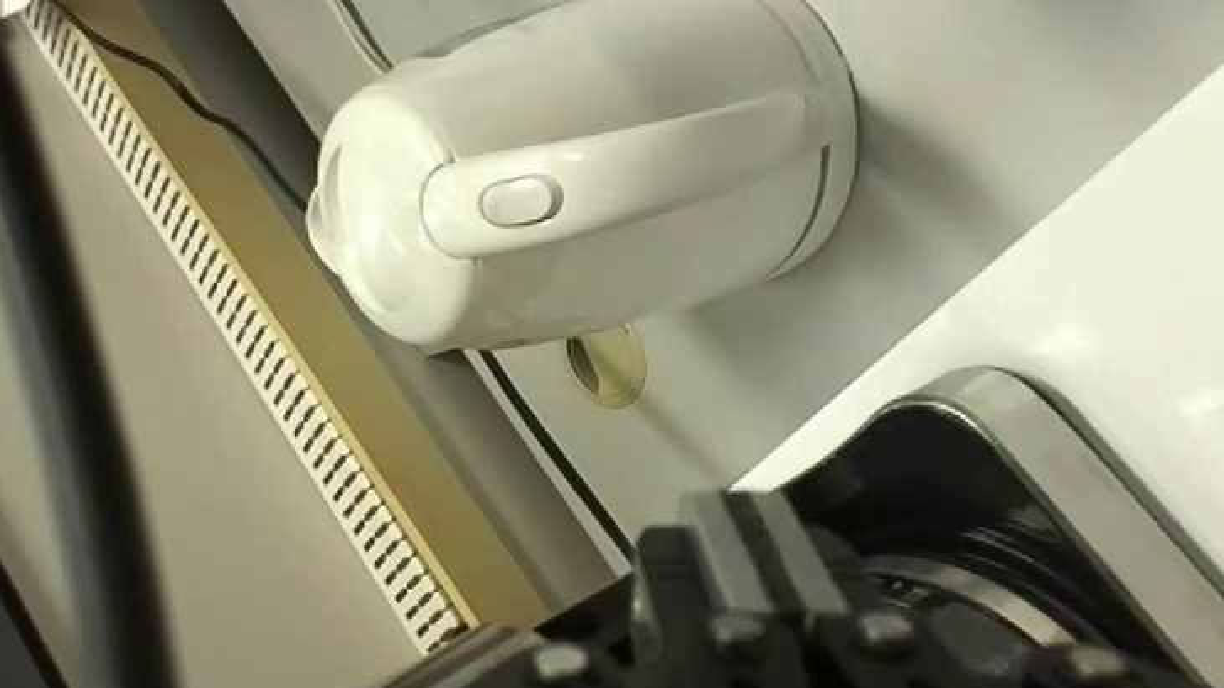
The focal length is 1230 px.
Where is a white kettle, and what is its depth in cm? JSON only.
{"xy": [581, 172], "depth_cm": 44.8}
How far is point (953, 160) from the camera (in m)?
0.589
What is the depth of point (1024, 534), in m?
0.390
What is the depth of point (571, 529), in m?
0.801
